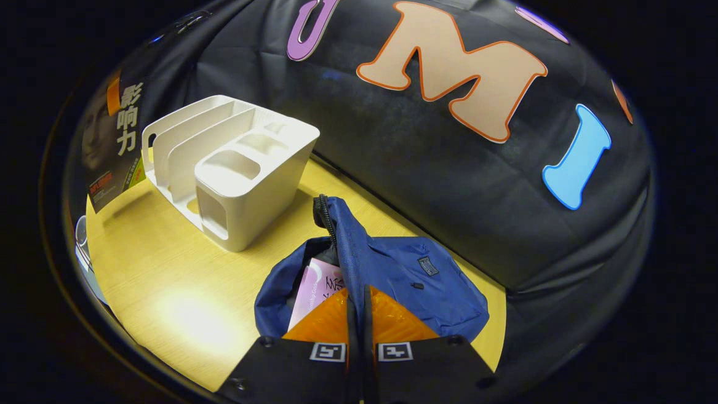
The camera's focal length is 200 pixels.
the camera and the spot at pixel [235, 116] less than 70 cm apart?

Yes

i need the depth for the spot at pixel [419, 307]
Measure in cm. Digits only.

29.6

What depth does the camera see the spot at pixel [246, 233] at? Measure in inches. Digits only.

10.1

